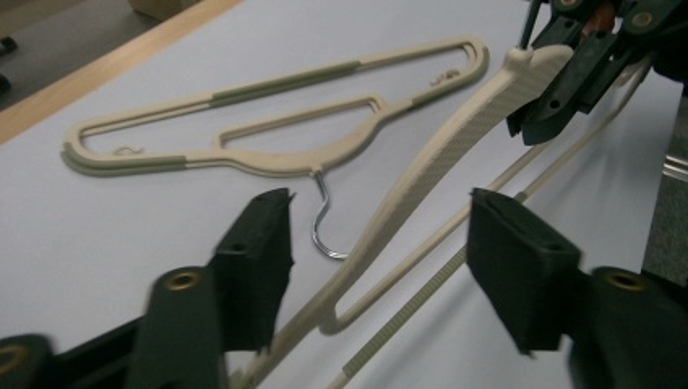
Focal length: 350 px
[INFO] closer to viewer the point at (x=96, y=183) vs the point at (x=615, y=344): point at (x=615, y=344)
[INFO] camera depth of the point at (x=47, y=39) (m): 1.665
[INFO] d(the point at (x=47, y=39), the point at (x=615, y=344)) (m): 2.300
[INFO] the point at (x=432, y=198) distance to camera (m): 0.263
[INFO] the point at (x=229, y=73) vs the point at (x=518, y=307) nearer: point at (x=518, y=307)
